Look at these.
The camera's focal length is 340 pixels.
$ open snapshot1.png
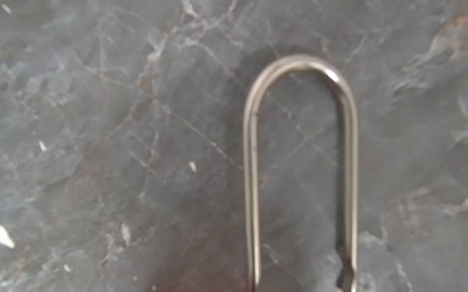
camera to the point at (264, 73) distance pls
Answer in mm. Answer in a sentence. From where the picture was taken, the point at (264, 73) is about 88 millimeters away.
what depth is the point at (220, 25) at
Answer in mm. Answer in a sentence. From the lens, the point at (220, 25) is about 89 millimeters away.
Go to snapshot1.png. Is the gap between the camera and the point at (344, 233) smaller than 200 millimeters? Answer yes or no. yes
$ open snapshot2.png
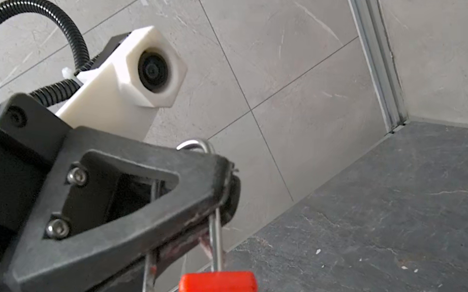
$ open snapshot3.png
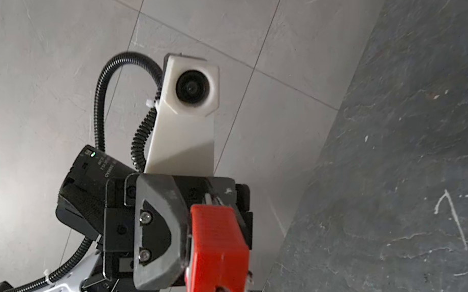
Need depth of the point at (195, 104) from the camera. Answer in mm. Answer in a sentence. The distance between the camera and the point at (195, 104) comes out to 224 millimeters.
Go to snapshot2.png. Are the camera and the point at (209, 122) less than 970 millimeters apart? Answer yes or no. yes
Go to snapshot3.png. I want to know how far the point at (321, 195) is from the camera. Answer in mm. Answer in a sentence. The distance between the lens and the point at (321, 195) is 612 millimeters.
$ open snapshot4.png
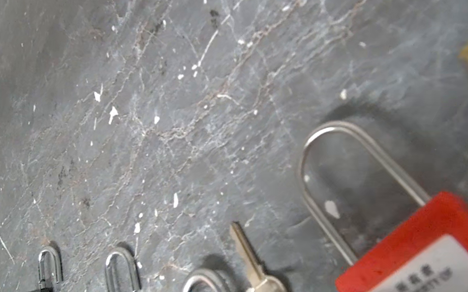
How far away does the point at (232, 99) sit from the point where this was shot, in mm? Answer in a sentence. The estimated depth of the point at (232, 99) from the camera is 159 millimeters.
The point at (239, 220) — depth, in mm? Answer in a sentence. The estimated depth of the point at (239, 220) from the camera is 148 millimeters.
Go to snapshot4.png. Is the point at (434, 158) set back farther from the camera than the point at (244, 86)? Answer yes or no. no
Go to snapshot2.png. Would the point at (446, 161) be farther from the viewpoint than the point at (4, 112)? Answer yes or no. yes
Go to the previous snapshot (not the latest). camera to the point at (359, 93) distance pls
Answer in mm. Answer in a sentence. Measured from the camera, the point at (359, 93) is 637 millimeters away.
